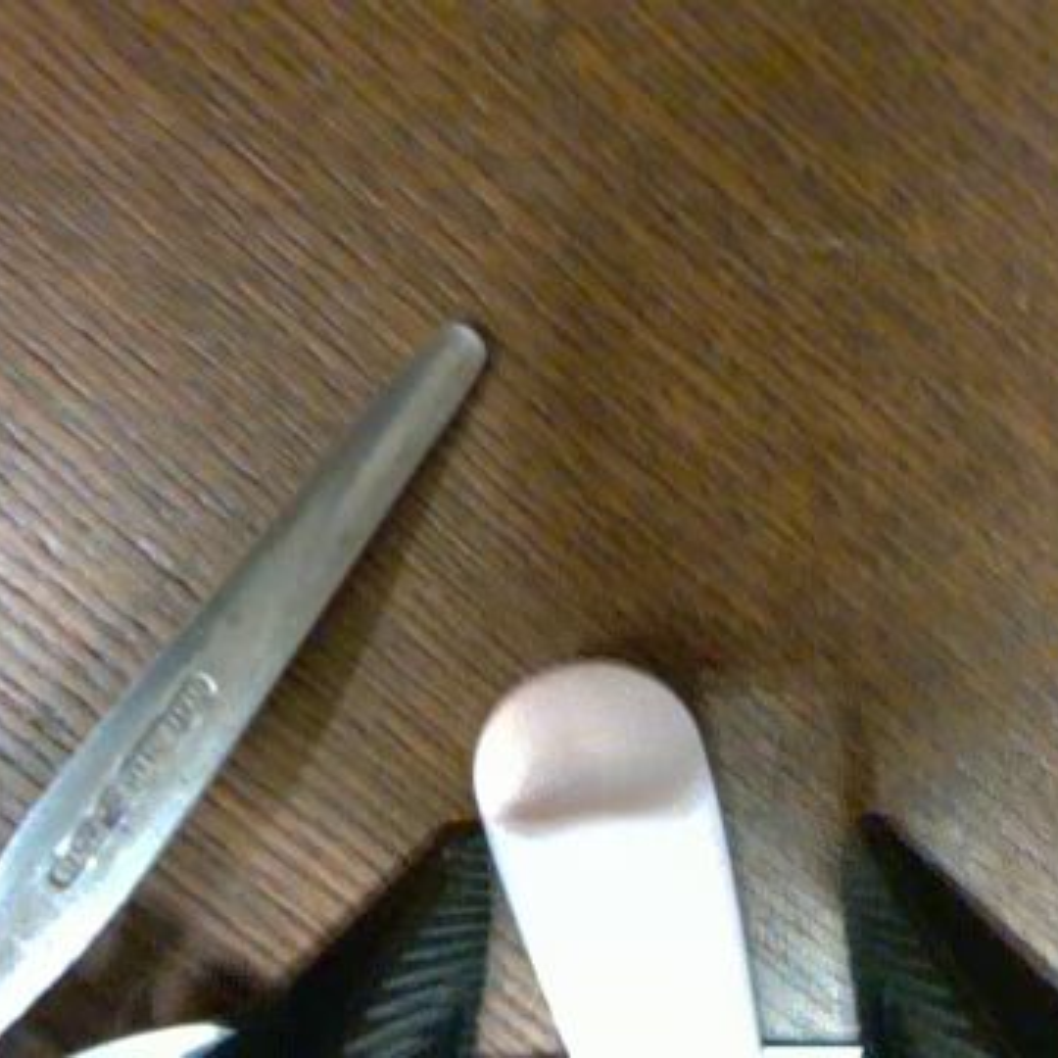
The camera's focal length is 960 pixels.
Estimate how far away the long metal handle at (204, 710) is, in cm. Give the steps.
Real size ≈ 1.0 cm
Edge pixels: (150, 670), (237, 735)
Apparent size = sqrt((237 - 150)^2 + (735 - 670)^2) = 109 px
Distance = focal length * real size / apparent size = 960 * 1.0 / 109 = 8.8 cm
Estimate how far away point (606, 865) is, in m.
0.092
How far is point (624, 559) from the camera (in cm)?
9.3
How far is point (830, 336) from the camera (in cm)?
9.0
